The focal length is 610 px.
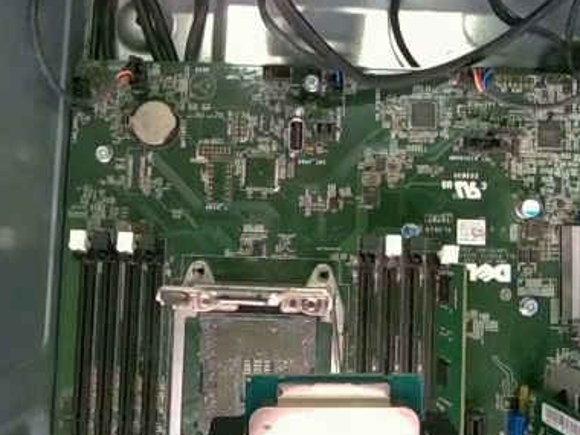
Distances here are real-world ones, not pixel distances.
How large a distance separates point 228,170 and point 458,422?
0.145 metres

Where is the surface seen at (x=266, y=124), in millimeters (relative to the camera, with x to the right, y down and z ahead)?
(-11, -43, 278)

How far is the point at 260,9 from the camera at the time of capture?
0.285 meters

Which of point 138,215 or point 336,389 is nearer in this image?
point 336,389

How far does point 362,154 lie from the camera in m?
0.276

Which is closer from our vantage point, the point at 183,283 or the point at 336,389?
the point at 336,389

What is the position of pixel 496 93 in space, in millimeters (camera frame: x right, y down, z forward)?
(95, -57, 275)

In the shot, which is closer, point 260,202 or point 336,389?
point 336,389

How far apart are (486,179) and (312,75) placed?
9.2 centimetres

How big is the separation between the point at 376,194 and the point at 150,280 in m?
0.108

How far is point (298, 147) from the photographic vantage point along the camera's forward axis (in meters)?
0.267

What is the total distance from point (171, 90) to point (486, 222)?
15.6 cm

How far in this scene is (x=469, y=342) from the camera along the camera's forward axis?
0.888ft

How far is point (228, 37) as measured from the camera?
29.5 centimetres

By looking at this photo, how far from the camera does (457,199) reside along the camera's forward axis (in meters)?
0.274

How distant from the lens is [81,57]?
28.9cm

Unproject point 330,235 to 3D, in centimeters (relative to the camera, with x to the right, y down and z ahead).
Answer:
(1.8, 0.8, 27.4)

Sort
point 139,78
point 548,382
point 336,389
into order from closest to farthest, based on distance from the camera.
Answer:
point 336,389 → point 548,382 → point 139,78

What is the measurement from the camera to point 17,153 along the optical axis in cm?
23.4

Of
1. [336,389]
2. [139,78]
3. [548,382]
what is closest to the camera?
[336,389]

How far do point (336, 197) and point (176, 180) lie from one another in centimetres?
7.3

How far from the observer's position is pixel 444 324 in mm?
253

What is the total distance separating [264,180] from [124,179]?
0.064 metres
